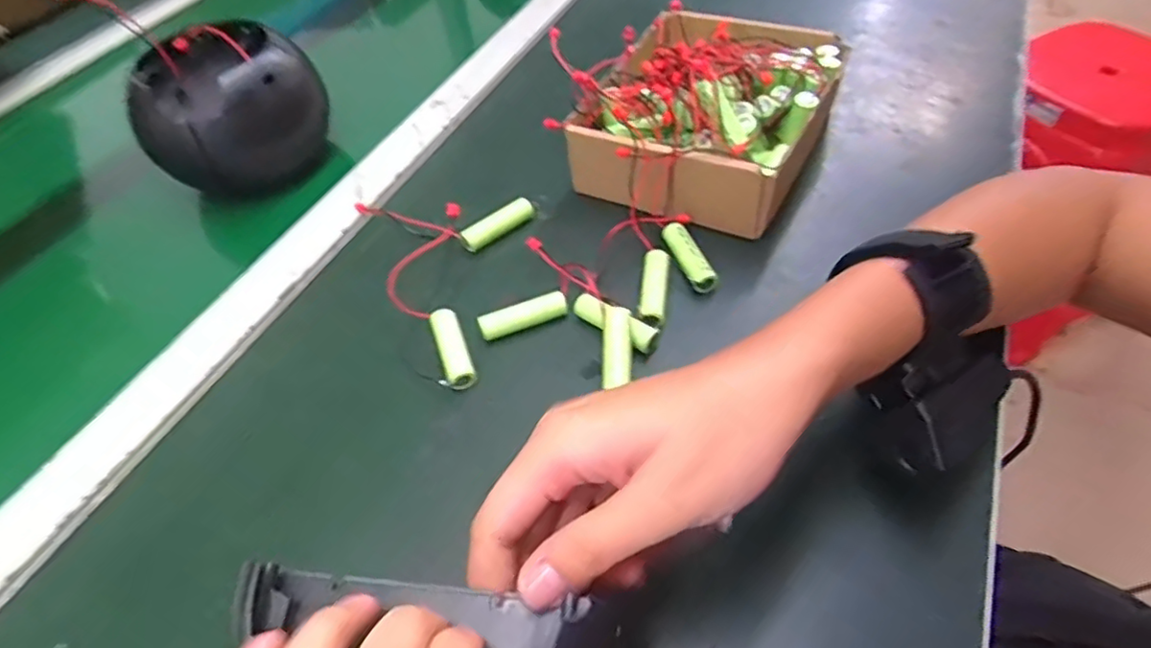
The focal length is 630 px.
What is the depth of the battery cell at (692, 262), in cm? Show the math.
Edge pixels: (667, 223), (710, 291)
Physical span ≈ 4.8 cm
Span in pixels = sqrt((710 - 667)^2 + (291 - 223)^2) = 80 px
Distance from the camera = focal length * physical span / span in pixels = 630 * 4.8 / 80 = 37.8 cm
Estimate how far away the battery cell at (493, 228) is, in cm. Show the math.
Edge pixels: (462, 244), (533, 204)
Physical span ≈ 5.4 cm
Span in pixels = sqrt((533 - 462)^2 + (244 - 204)^2) = 81 px
Distance from the camera = focal length * physical span / span in pixels = 630 * 5.4 / 81 = 42.0 cm
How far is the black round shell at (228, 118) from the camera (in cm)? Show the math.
Edge pixels: (126, 108), (328, 108)
Physical span ≈ 15.3 cm
Span in pixels = 328 - 126 = 202 px
Distance from the camera = focal length * physical span / span in pixels = 630 * 15.3 / 202 = 47.7 cm
